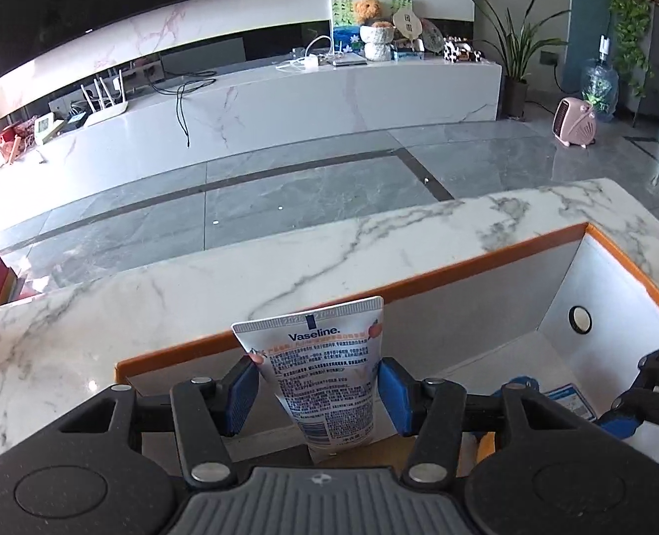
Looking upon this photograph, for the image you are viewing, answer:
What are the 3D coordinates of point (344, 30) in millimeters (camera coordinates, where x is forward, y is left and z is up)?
(1447, -74, 1083)

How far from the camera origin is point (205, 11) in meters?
1.237

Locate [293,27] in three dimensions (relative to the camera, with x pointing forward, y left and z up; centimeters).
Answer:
(143.9, 15.6, 110.4)

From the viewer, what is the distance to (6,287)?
62.3 centimetres

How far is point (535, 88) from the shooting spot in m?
1.903

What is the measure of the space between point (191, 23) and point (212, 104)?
0.426 m

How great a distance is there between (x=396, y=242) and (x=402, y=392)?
0.285 m

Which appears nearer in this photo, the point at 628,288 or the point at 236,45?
the point at 628,288

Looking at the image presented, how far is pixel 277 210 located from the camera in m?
1.174

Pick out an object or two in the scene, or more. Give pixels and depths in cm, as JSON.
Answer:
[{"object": "marble table", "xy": [221, 293], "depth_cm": 34.9}, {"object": "orange-rimmed white box", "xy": [419, 283], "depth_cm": 18.4}, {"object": "white Vaseline tube", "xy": [325, 402], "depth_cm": 15.1}]

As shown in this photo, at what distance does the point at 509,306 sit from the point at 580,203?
32.6cm

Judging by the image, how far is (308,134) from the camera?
1.522 meters

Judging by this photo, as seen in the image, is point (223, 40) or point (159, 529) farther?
point (223, 40)

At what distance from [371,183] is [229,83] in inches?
28.19

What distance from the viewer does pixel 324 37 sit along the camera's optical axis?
148.4cm

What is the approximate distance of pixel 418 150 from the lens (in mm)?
1427

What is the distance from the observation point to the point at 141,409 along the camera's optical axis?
0.290 feet

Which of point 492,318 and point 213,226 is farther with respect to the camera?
point 213,226
